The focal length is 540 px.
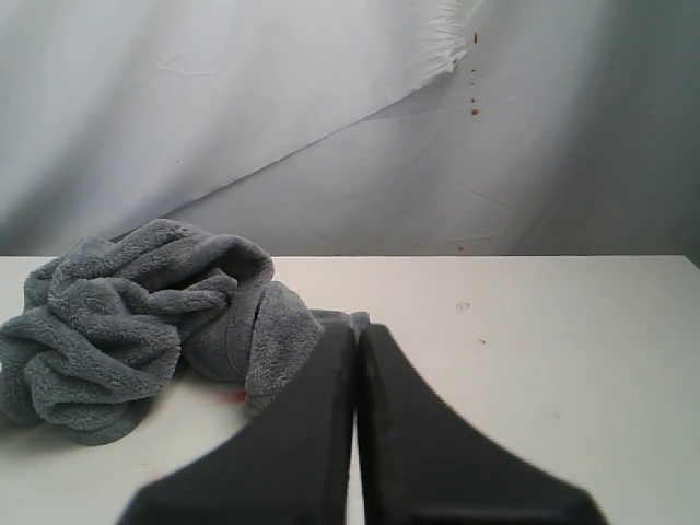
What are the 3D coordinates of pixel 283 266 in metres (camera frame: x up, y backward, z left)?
(-0.033, -0.700, 0.085)

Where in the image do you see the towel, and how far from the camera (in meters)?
[132,317], 0.439 meters

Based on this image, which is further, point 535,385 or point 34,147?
point 34,147

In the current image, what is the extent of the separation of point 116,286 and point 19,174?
0.672 m

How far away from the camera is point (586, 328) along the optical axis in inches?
21.03

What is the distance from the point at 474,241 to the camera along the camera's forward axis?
0.981 meters

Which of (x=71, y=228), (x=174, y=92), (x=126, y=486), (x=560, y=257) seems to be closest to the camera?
(x=126, y=486)

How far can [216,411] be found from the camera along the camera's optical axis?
445 mm

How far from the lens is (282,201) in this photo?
3.218 ft

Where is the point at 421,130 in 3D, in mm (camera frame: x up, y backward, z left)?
(185, -903, -121)

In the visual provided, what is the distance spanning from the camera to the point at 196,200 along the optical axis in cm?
98.8

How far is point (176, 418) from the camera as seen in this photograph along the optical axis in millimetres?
439

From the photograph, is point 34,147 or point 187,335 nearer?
point 187,335

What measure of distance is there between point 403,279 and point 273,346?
26.4 centimetres

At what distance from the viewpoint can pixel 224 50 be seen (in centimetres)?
86.6

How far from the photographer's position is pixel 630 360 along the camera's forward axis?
48.5 centimetres

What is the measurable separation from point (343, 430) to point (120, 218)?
1.024 meters

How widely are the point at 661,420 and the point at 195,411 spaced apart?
1.198 ft
